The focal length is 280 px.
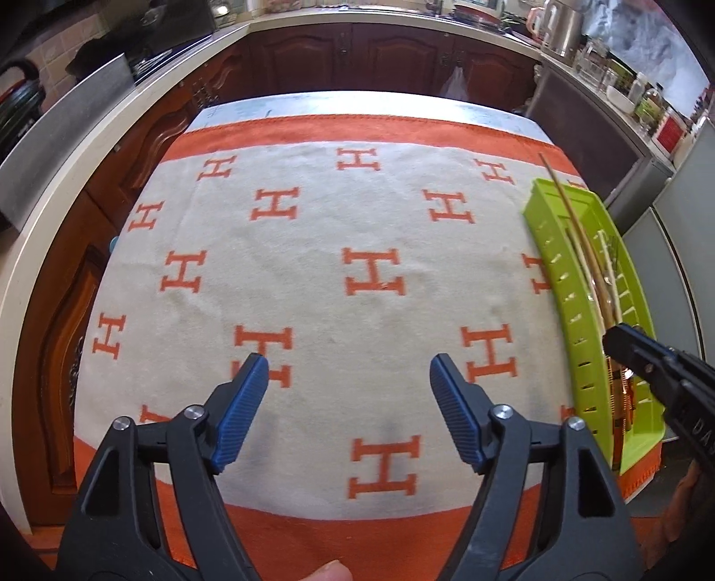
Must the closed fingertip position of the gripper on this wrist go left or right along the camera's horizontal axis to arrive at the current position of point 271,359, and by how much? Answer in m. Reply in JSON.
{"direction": "left", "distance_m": 0.057}

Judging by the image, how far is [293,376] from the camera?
7.27 inches

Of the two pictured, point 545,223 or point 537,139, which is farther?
point 537,139

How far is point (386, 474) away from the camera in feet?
0.496

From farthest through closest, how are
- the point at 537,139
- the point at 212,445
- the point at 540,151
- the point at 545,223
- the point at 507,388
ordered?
the point at 537,139, the point at 540,151, the point at 545,223, the point at 507,388, the point at 212,445

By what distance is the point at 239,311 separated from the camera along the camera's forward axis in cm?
20.8

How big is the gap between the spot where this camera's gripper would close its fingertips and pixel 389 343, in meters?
0.073

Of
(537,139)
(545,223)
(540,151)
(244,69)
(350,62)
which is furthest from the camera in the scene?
(350,62)

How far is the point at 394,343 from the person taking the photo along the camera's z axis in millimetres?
197

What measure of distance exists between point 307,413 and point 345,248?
5.40 inches

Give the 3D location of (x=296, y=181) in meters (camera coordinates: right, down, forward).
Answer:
(-0.057, -0.106, 0.277)

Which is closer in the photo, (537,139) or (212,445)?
(212,445)

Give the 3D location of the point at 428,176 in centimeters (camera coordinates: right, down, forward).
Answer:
(8.8, -11.7, 28.3)

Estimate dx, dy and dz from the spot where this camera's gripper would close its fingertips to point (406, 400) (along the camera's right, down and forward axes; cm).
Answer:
(3.9, 4.9, 4.7)

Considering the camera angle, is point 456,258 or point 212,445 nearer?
point 212,445

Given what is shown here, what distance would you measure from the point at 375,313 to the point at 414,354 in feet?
0.140

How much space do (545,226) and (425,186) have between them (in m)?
0.136

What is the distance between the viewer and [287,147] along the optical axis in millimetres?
308

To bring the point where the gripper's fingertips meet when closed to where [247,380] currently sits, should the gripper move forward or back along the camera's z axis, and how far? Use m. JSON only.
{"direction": "back", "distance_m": 0.031}

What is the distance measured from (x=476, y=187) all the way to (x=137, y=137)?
0.535 meters

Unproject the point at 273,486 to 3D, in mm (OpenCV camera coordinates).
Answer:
(-53, 142, 145)

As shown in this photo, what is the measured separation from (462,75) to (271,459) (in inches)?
45.54

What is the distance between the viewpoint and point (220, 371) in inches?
7.25

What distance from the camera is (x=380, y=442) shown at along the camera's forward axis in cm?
16.3

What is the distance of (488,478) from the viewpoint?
48 millimetres

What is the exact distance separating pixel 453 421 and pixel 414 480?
10.9 centimetres

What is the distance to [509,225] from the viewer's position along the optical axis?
0.254 metres
